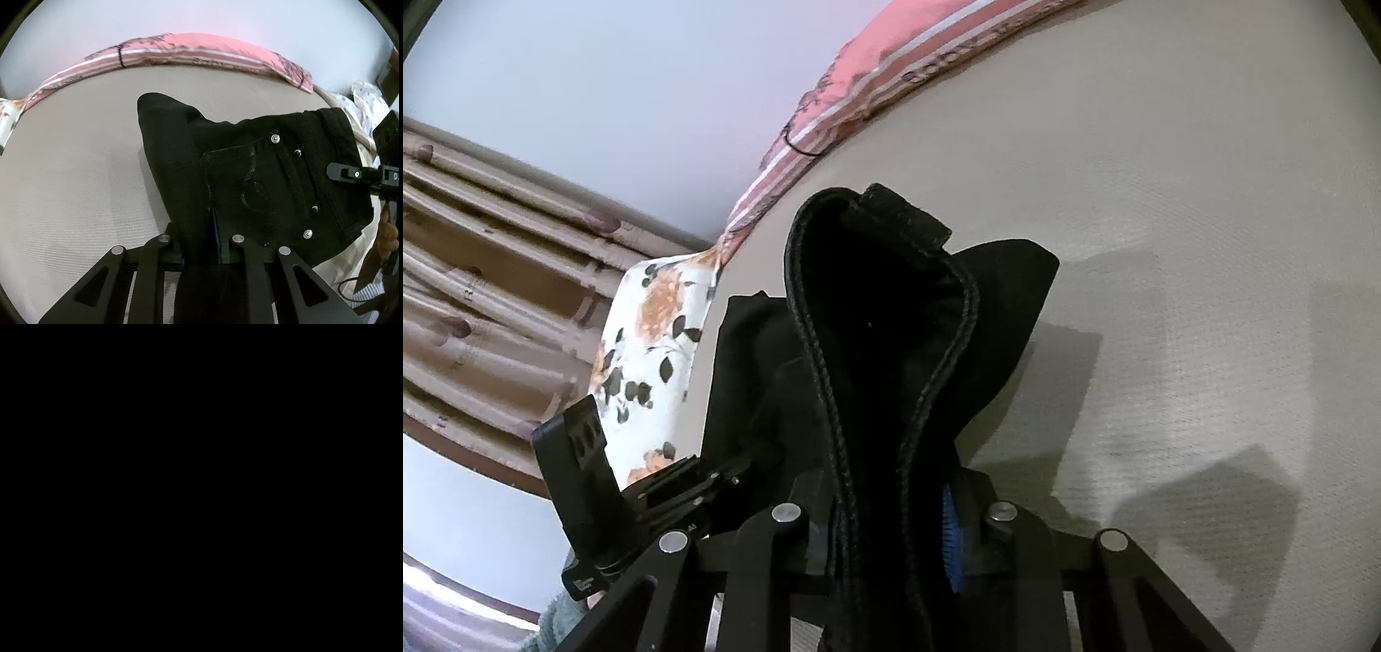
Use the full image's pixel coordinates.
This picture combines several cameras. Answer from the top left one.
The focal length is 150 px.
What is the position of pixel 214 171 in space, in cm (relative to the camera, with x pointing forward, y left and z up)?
(14.2, -1.3, -0.2)

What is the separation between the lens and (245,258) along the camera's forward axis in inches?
2.55

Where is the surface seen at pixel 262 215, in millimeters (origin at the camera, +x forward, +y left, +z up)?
(135, -58, -45)

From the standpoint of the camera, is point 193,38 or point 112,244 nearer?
point 112,244

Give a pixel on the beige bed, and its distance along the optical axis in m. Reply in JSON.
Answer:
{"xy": [75, 162], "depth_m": 0.178}

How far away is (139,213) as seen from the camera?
6.48 inches

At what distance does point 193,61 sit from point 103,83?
235mm

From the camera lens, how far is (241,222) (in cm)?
13.0

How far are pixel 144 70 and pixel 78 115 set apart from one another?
19.5 centimetres

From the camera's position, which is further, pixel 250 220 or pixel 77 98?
pixel 77 98

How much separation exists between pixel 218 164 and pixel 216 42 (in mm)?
364

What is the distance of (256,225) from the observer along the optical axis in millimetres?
131

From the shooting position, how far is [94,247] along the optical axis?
0.133 meters

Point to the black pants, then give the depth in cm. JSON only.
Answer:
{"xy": [262, 175], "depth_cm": 14.8}

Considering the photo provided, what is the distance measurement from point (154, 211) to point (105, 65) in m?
0.384

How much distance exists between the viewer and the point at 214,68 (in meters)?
0.363

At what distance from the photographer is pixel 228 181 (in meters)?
0.142

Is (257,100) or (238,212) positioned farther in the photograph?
(257,100)

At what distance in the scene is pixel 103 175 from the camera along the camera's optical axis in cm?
17.8
